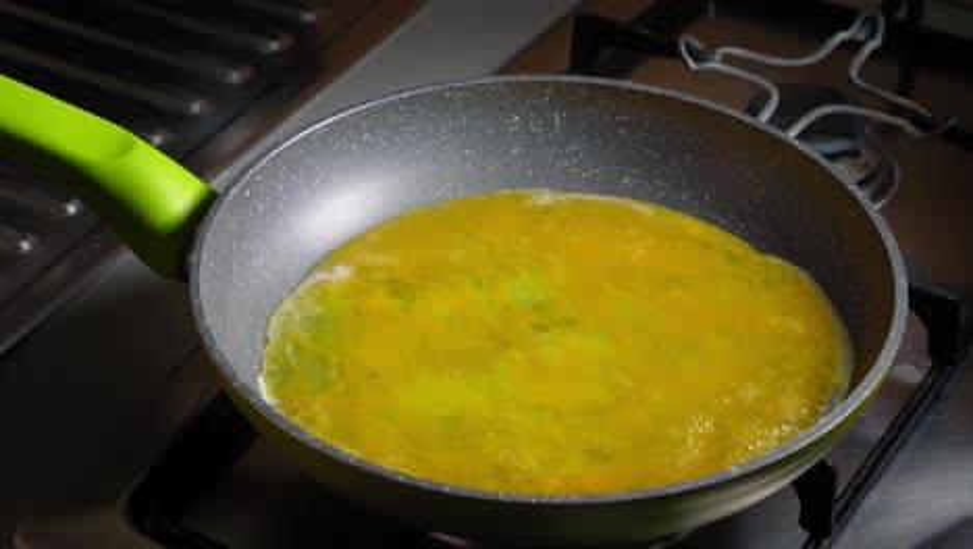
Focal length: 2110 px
> Which has more distance from the camera: the yellow egg or the pan rim?
Options: the yellow egg | the pan rim
the yellow egg
> If you measured the pan rim with a tape, what would you get along its longest side?
Options: 0.140 m | 0.229 m
0.229 m
> What's the end-to-end length of the yellow egg?
Options: 0.214 m | 0.414 m
0.214 m
